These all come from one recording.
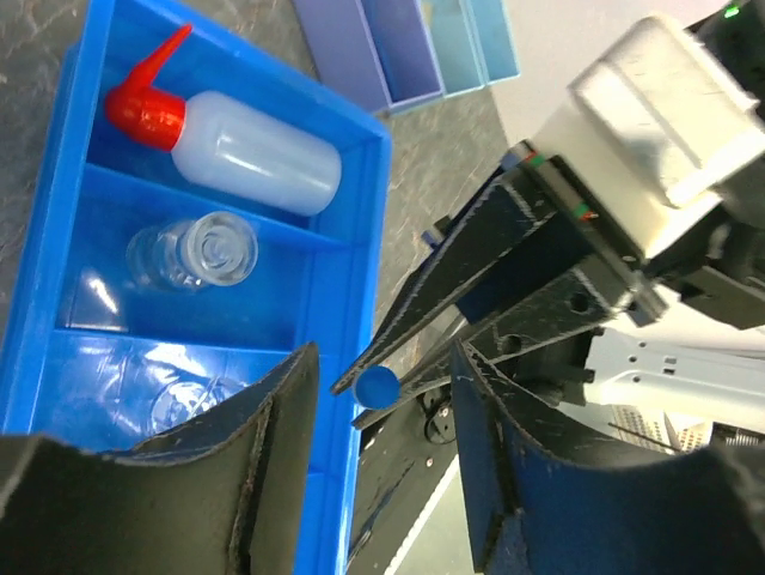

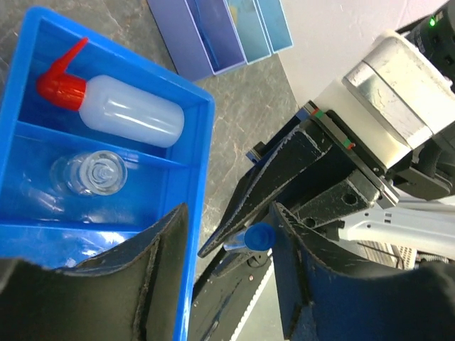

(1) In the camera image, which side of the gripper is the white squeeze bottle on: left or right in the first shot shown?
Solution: left
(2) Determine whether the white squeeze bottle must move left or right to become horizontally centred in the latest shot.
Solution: right
